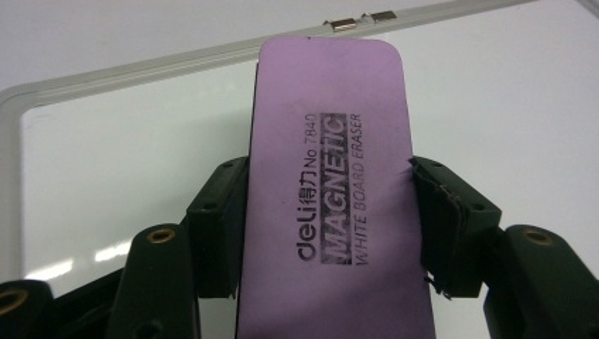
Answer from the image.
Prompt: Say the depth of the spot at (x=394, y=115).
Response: 0.093m

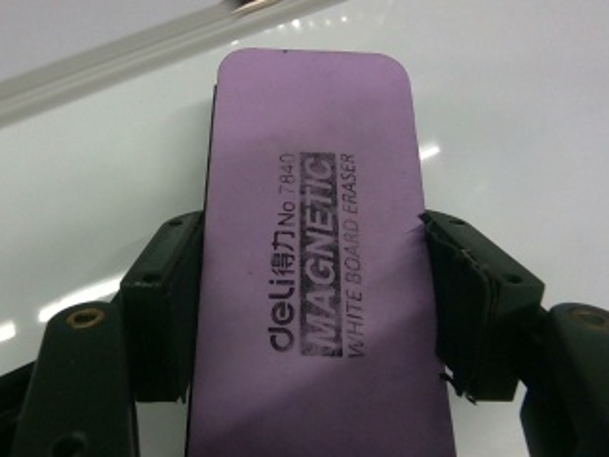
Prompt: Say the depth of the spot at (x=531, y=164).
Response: 0.136m

